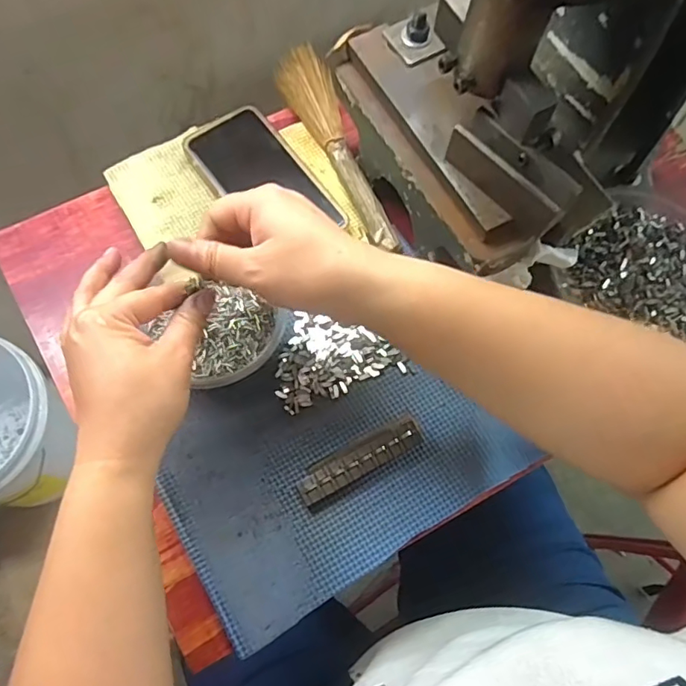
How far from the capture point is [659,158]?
0.545 m

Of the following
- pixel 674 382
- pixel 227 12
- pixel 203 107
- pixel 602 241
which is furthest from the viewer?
pixel 203 107

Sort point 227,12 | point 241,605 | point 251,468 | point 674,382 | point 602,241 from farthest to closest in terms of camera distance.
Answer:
point 227,12
point 602,241
point 251,468
point 241,605
point 674,382

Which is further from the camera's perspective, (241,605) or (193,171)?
(193,171)

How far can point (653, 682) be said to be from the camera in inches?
7.80

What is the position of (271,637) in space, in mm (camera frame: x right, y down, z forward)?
(-50, 204, 335)

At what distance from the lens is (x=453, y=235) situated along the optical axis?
1.333 feet

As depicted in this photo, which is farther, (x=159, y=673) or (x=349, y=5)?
(x=349, y=5)

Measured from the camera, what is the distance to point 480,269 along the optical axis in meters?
0.396

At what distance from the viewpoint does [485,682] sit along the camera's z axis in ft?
0.771

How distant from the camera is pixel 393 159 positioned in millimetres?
435

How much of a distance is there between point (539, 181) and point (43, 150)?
0.566 meters

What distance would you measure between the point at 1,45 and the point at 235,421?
0.438 metres

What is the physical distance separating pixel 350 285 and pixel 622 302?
0.823ft

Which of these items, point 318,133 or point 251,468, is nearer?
point 251,468

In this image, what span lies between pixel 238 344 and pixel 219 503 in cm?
11.9

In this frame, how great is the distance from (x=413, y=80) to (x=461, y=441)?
0.907ft

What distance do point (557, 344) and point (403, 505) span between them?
0.539 feet

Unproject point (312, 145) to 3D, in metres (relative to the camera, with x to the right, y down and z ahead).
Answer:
(-0.030, -0.175, 0.520)

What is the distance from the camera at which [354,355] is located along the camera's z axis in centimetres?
42.0

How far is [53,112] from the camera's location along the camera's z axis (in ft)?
2.027

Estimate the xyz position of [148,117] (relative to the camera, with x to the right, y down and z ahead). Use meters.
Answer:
(-0.232, -0.259, 0.668)

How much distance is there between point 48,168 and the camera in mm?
677
